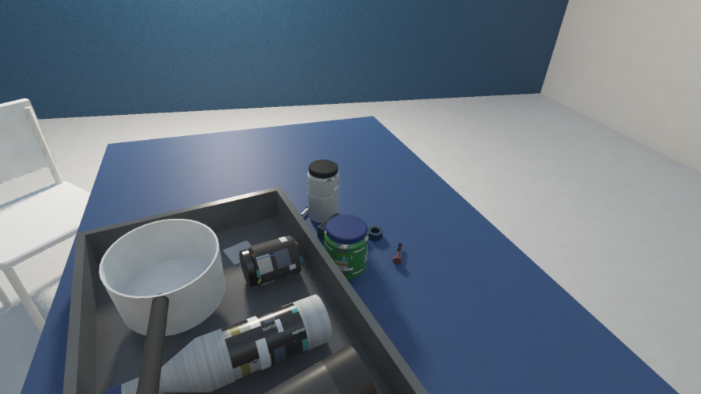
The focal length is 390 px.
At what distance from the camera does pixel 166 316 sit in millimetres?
513

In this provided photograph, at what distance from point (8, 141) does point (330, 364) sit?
1.798 meters

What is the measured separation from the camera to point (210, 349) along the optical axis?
52.5 centimetres

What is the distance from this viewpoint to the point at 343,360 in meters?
0.461

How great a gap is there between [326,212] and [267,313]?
13.06 inches

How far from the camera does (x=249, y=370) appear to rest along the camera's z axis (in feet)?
1.776

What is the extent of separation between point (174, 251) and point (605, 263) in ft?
7.417

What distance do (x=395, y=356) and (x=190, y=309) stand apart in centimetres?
31.2

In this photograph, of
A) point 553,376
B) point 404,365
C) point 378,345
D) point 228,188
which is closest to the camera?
point 404,365

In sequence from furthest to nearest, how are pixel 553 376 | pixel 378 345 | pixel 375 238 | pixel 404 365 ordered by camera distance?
1. pixel 375 238
2. pixel 553 376
3. pixel 378 345
4. pixel 404 365

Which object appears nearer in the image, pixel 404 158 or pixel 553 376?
pixel 553 376

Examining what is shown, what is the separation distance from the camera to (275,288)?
2.363 ft

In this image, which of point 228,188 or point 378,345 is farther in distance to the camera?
point 228,188

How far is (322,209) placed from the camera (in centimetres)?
87.1

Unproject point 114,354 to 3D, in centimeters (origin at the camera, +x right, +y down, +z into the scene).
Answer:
(-36.4, 24.3, 59.6)

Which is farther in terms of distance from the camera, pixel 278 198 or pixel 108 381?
pixel 278 198

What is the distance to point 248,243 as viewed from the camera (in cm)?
82.3

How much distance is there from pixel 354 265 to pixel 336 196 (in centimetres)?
19.7

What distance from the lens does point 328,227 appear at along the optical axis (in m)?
0.719

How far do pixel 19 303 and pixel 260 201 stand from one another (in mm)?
1651

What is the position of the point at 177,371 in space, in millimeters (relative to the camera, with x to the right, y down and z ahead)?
(-230, 232, 512)

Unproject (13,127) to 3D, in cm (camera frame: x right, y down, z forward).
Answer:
(-136.2, -28.3, 156.0)

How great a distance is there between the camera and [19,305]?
68.90 inches
